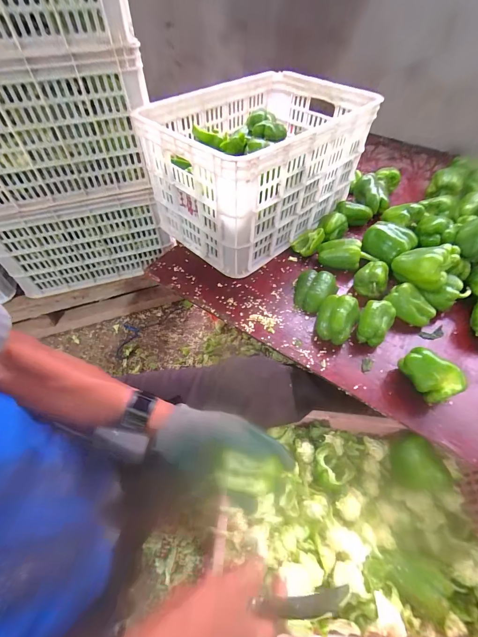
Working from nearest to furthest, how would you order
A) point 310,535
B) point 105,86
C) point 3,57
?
point 310,535
point 3,57
point 105,86

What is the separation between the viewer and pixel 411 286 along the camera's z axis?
0.614 metres

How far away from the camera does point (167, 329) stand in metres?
1.056

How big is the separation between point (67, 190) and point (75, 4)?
1.153ft

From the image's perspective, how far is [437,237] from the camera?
2.166ft

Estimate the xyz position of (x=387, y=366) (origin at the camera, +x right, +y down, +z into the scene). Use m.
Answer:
(0.298, 0.096, 0.579)

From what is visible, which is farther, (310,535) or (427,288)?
(427,288)

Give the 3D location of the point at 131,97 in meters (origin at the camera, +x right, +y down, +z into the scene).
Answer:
(-0.241, -0.496, 0.645)

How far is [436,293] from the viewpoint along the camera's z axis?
61.9cm

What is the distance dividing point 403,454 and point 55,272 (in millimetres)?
1036

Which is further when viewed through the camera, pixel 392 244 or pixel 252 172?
pixel 392 244

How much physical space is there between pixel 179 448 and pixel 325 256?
0.560 meters

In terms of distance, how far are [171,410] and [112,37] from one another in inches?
28.02

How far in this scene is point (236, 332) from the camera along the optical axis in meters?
1.041

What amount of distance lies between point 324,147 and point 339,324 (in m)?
0.391

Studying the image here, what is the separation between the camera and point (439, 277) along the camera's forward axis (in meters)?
0.591

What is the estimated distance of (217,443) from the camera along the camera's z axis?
1.326ft

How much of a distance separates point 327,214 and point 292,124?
0.315 metres

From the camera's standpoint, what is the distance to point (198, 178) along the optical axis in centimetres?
62.2

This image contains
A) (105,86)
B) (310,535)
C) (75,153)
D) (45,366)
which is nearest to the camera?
(45,366)

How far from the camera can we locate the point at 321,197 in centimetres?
75.1

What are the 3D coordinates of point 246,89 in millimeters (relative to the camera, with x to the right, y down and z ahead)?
(20, -623, 781)

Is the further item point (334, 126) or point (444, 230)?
point (444, 230)
